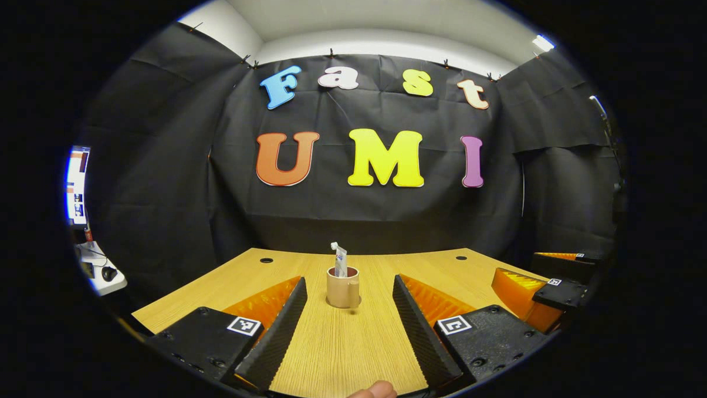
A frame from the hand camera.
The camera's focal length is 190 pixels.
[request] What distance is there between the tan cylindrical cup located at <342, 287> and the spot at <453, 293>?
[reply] 0.314 meters
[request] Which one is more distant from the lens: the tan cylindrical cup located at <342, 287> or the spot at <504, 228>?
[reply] The spot at <504, 228>
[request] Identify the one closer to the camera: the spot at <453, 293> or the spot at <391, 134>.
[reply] The spot at <453, 293>
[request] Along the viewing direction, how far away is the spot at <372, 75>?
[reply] 0.839 meters
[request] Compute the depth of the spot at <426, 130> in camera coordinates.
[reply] 0.818 meters
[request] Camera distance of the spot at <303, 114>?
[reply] 0.804 meters
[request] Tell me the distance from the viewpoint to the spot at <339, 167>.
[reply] 0.792 meters
